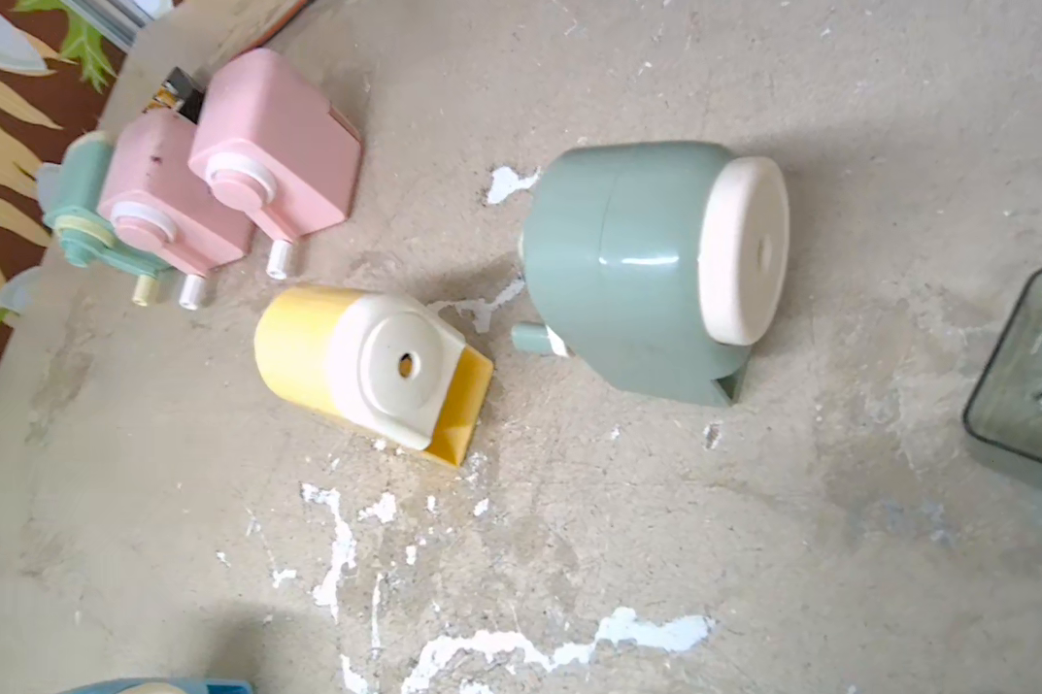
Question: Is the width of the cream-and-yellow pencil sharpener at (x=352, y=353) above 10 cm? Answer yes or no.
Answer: no

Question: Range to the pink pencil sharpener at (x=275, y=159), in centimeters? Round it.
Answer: It's 35 cm away.

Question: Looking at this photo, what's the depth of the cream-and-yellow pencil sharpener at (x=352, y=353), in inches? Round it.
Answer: About 9 in from the camera.

